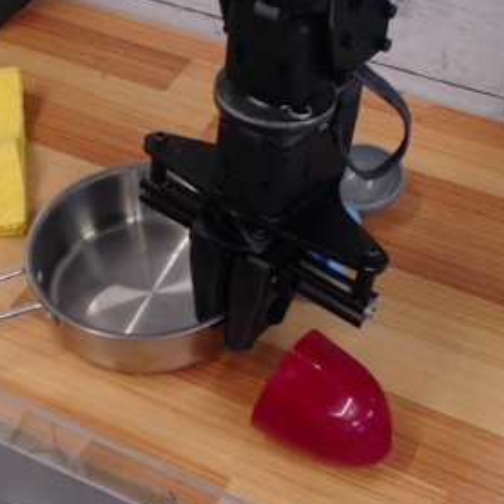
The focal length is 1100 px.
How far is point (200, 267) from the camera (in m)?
0.405
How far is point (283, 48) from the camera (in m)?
0.335
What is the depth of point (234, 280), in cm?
42.0
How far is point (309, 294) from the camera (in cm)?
38.9
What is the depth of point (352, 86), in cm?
37.4
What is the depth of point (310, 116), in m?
0.347
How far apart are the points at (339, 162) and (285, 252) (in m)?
0.040
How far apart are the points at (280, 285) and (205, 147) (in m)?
0.059
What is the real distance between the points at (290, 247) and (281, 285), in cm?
1.5
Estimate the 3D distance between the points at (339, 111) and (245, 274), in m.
0.066
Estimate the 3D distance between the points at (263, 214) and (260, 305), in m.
0.037
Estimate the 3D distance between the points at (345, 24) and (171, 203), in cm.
11.3
